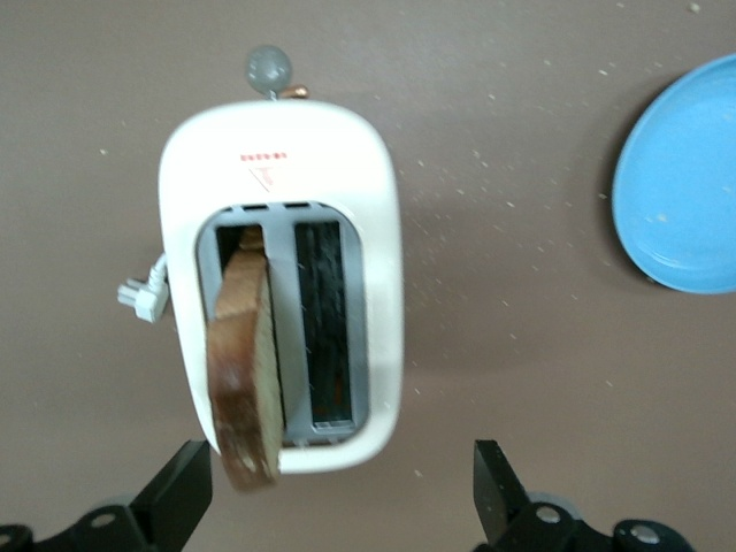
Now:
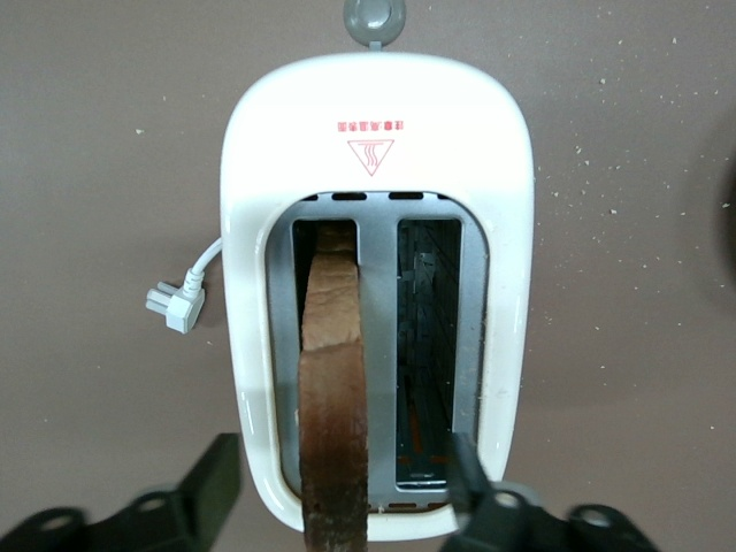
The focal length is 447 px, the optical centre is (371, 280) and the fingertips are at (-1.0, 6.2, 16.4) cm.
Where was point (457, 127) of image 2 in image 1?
[327, 153]
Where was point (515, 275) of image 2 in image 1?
[384, 260]
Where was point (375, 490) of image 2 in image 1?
[294, 429]
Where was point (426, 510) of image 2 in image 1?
[336, 443]
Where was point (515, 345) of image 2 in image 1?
[392, 312]
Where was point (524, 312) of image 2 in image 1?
[398, 287]
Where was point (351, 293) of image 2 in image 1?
[252, 277]
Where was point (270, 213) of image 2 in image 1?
[198, 222]
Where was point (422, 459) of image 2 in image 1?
[337, 407]
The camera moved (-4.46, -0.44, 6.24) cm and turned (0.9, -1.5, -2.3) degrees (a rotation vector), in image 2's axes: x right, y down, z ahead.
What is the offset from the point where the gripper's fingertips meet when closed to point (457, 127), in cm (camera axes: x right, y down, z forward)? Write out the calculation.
Same point in image 1: (327, 153)
Lens distortion: small
Corrected for the turn = (327, 153) rotated by (-0.9, 1.5, 2.3) degrees = (344, 159)
Disparity in x = 344 - 457 = -113 px
Pixels from centre = 344 - 371 = -27 px
Depth = (focal length * move right - pixels from centre * move ahead) / disparity = (447 * (-4.46) - (-27) * 6.24) / (-113) = (-1993.62 - (-168.48)) / (-113) = -1825.14 / (-113) = 16.2 cm
Right of the camera = (x - centre x) * depth / focal length = (457 - 371) * 16.2 / 447 = 3.1 cm
Down from the camera = (y - centre y) * depth / focal length = (127 - 280) * 16.2 / 447 = -5.5 cm
From the fingertips = (right, down, depth) - fingertips = (3.1, -5.5, 16.2) - (-1.0, 6.2, 16.4) = (4.1, -11.7, -0.2) cm
If I closed now, would that point be between the fingertips? no
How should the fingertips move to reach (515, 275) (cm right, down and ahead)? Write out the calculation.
Same point in image 1: (384, 260)
Lens distortion: small
Corrected for the turn = (384, 260) rotated by (-0.9, 1.5, 2.3) degrees = (396, 268)
Disparity in x = 396 - 515 = -119 px
Pixels from centre = 396 - 371 = 25 px
Depth = (focal length * move right - pixels from centre * move ahead) / disparity = (447 * (-4.46) - 25 * 6.24) / (-119) = (-1993.62 - 156) / (-119) = -2149.62 / (-119) = 18.1 cm
Right of the camera = (x - centre x) * depth / focal length = (515 - 371) * 18.1 / 447 = 5.8 cm
Down from the camera = (y - centre y) * depth / focal length = (275 - 280) * 18.1 / 447 = -0.2 cm
From the fingertips = (right, down, depth) - fingertips = (5.8, -0.2, 18.1) - (-1.0, 6.2, 16.4) = (6.8, -6.4, 1.7) cm
If I closed now, would that point be between the fingertips? no
